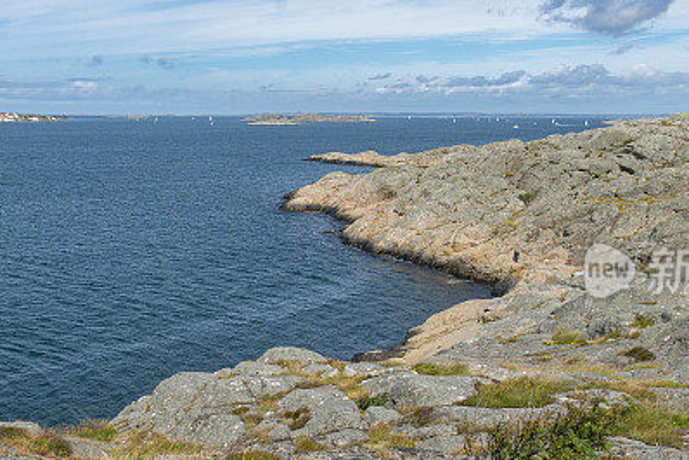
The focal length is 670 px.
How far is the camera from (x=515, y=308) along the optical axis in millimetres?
51910

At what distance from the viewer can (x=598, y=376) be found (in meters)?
27.3

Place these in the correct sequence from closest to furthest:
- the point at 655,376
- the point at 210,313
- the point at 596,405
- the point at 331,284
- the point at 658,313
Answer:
the point at 596,405 < the point at 655,376 < the point at 658,313 < the point at 210,313 < the point at 331,284

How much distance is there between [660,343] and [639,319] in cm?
480

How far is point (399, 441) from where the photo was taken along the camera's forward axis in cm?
1932

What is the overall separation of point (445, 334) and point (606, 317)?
40.4ft

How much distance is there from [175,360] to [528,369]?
969 inches

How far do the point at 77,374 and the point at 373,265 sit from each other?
41.0m

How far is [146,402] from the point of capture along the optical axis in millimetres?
29329

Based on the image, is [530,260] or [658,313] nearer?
[658,313]

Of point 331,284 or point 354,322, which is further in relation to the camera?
point 331,284

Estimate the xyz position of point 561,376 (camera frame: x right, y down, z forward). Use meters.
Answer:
(8.29, 5.74, 26.74)

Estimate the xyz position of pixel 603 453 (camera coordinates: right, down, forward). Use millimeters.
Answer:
(6087, 5387, 16436)

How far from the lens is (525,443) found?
16271 mm

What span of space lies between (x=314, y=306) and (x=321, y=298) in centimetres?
285

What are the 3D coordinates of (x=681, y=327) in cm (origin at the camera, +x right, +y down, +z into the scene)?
(1669, 504, 3544)

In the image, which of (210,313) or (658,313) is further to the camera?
(210,313)

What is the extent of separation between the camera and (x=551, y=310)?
157 ft

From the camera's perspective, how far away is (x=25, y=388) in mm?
38254

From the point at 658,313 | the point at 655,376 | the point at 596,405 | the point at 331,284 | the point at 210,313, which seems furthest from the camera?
the point at 331,284

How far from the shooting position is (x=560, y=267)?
223 feet

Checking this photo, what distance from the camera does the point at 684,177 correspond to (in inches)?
3088

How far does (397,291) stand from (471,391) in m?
41.6
